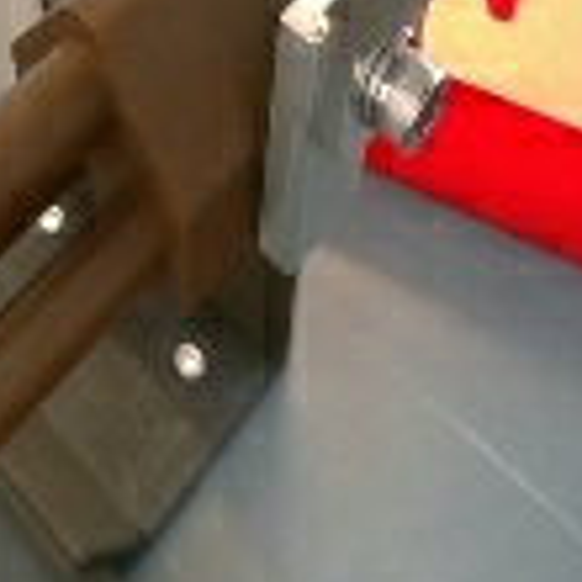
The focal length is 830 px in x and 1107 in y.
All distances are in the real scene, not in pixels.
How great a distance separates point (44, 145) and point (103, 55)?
12mm

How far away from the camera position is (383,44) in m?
0.11

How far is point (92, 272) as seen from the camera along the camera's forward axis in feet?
0.39

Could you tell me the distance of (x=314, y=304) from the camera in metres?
0.33

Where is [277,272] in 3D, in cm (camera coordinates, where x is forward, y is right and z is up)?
(28.1, -0.5, 0.5)

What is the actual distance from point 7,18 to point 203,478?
8.20 inches

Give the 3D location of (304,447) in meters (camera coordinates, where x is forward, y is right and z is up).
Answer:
(0.298, 0.004, -0.041)

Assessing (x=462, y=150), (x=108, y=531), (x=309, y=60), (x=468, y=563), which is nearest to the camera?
(x=309, y=60)

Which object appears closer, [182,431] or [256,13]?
[256,13]

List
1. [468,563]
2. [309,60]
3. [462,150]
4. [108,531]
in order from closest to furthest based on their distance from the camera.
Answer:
[309,60] < [108,531] < [468,563] < [462,150]

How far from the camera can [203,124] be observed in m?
0.12

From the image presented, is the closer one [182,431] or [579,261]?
[182,431]

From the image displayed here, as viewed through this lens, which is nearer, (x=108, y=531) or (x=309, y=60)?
(x=309, y=60)

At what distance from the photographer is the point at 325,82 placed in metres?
0.11

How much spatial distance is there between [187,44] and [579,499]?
0.23 meters

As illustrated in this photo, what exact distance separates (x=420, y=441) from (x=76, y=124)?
0.21 m

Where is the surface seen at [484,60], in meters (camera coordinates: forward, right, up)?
(0.321, 0.071, 0.065)

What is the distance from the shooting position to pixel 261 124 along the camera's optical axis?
0.12m

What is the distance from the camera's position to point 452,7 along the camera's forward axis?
334 millimetres

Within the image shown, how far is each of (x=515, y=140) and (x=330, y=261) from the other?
3.02 inches

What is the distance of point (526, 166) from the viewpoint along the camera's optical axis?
1.076 ft

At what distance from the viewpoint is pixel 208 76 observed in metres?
0.12

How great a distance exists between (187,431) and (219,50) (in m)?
0.18
